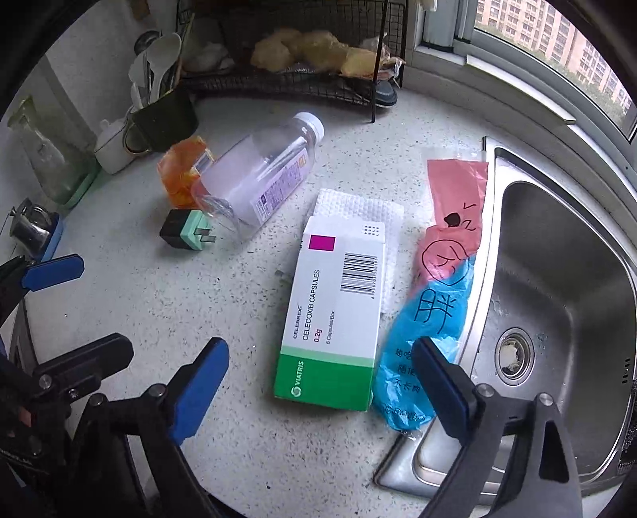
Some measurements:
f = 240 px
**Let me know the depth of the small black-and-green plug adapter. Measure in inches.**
~7.1 in

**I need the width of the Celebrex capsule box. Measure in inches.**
~2.1 in

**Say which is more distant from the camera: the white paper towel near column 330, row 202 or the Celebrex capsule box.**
the white paper towel

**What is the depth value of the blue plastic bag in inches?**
~5.7 in

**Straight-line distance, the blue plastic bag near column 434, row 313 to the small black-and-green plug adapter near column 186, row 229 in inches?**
~7.8 in

